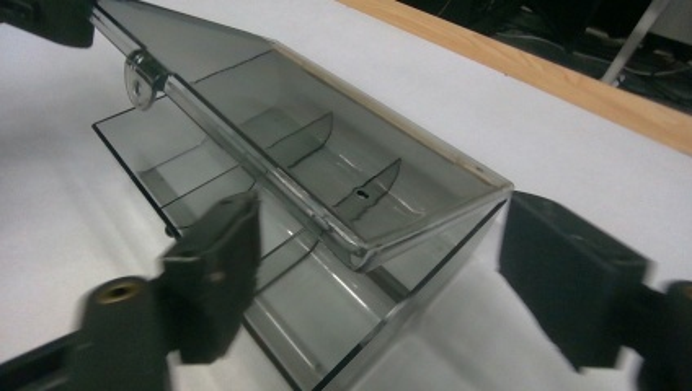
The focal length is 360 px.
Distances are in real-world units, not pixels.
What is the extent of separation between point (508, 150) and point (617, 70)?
59.82 inches

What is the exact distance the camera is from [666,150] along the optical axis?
25.9 centimetres

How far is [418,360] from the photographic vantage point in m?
0.16

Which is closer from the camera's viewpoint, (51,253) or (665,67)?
(51,253)

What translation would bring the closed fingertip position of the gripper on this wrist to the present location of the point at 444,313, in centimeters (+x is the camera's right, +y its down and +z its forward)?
(4.0, 5.1, 6.0)

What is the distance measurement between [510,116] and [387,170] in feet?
0.46

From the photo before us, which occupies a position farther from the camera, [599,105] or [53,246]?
[599,105]

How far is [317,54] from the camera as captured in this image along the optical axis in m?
0.33

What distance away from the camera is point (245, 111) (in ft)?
0.82

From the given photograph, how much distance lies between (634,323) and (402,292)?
112 mm

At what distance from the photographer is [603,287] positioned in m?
0.07

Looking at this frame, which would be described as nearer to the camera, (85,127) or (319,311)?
(319,311)

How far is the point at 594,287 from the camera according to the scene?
68 millimetres

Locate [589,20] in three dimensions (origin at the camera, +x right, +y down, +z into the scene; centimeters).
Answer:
(91.1, -65.4, 131.1)

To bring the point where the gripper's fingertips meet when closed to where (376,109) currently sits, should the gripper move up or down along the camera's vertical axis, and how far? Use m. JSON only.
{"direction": "up", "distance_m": 0.055}

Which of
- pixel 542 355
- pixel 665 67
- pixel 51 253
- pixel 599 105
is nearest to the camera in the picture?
pixel 542 355

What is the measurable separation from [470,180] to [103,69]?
0.32 metres

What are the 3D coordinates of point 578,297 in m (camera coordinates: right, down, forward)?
(0.047, 0.021, 0.072)

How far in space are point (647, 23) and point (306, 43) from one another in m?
1.48

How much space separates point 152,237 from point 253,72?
12.3 centimetres

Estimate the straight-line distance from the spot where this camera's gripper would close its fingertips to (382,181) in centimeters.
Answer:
9.4

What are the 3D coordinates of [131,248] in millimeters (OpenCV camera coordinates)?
(-116, 29, 190)

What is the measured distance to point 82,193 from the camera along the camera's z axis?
0.21 metres

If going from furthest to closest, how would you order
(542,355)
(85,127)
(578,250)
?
(85,127) → (542,355) → (578,250)

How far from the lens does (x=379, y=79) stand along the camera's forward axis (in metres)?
0.31

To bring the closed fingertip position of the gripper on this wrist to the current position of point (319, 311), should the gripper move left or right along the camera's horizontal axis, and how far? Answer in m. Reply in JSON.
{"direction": "left", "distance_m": 0.021}

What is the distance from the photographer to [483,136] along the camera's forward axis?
0.856ft
